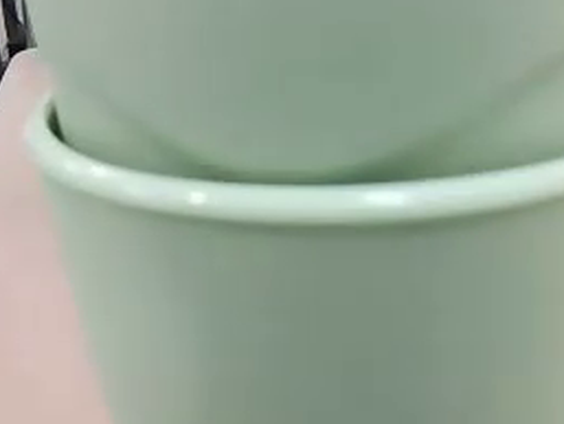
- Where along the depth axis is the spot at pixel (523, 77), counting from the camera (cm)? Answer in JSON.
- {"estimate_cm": 6.3}
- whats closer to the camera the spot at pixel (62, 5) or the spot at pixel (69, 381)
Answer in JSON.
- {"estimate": "spot at pixel (62, 5)"}
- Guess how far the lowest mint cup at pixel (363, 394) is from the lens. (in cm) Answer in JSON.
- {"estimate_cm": 7.2}
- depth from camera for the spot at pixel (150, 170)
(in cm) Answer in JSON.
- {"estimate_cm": 7.2}
